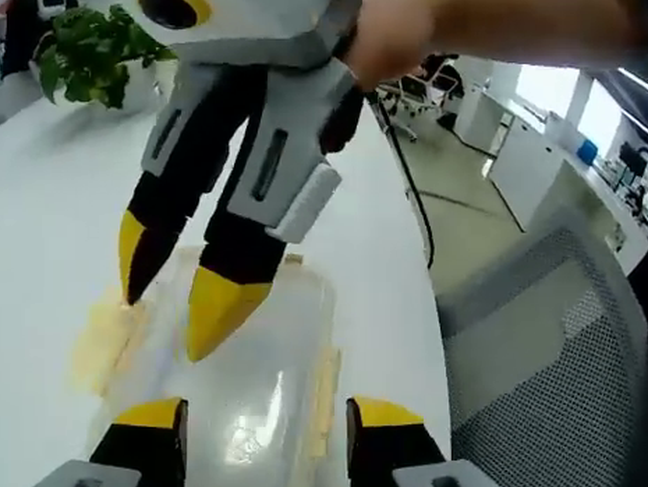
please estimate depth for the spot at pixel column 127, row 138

Somewhere near 16.2 in.

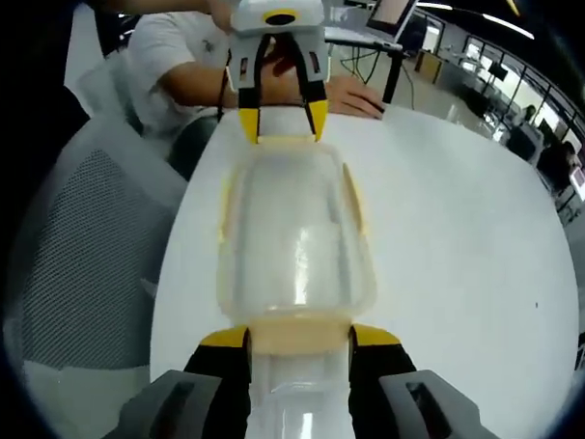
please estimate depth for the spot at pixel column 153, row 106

Somewhere near 17.4 in.

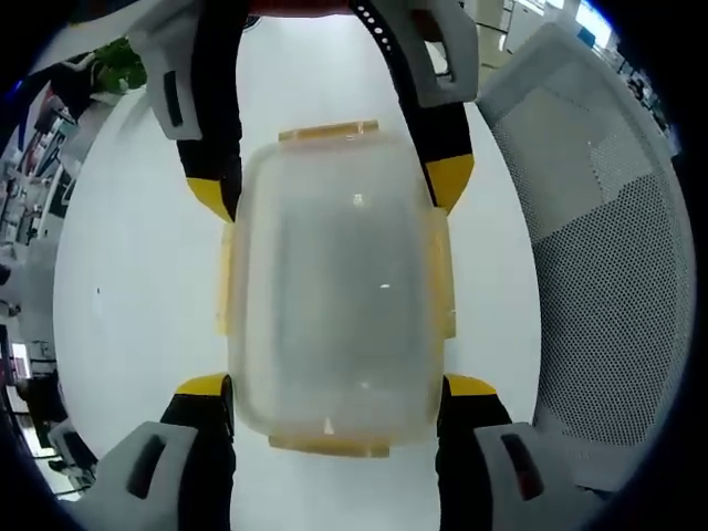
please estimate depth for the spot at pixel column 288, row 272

Somewhere near 5.5 in.

